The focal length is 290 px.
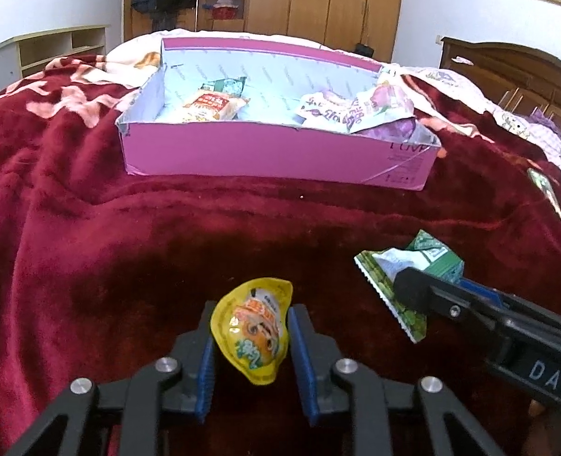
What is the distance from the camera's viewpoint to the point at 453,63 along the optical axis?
1.623 m

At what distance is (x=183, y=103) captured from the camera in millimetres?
215

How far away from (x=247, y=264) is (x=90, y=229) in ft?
0.317

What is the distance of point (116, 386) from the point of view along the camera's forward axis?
64mm

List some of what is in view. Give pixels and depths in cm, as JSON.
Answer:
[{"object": "pink box", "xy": [264, 150], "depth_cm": 20.5}, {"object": "red blanket", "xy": [32, 222], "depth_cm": 12.8}, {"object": "yellow snack pouch", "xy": [253, 332], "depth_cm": 9.7}]

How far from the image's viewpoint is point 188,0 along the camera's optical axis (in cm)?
227.7

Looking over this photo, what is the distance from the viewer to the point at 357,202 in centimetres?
20.5

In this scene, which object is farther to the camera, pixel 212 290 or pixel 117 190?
pixel 117 190

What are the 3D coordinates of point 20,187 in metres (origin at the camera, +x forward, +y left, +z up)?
(0.162, 0.214, 0.037)

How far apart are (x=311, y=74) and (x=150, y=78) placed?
0.193m

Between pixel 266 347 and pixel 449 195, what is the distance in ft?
0.838

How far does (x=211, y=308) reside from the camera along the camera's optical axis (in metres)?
0.104

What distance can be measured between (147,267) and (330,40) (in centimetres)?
311.4

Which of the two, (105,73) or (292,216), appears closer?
(292,216)

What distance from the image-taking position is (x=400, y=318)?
13.1cm

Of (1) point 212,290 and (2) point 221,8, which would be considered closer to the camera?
(1) point 212,290

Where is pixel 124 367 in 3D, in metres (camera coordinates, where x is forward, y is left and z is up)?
(0.096, 0.064, -0.059)

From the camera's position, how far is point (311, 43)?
926 millimetres
